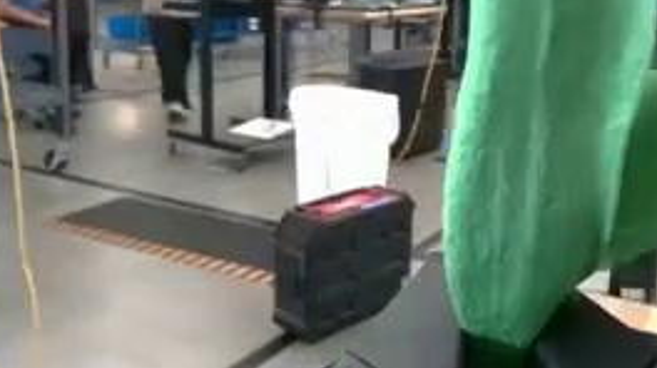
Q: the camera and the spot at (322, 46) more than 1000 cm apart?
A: No.
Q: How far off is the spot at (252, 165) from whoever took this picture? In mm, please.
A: ~4298 mm.
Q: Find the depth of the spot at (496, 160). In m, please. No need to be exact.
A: ~0.08 m.
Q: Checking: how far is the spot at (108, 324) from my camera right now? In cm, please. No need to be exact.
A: ~261 cm.
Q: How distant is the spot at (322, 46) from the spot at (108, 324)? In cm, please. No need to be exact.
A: ~299 cm.
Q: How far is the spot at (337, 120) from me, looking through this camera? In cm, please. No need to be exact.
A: ~316 cm.
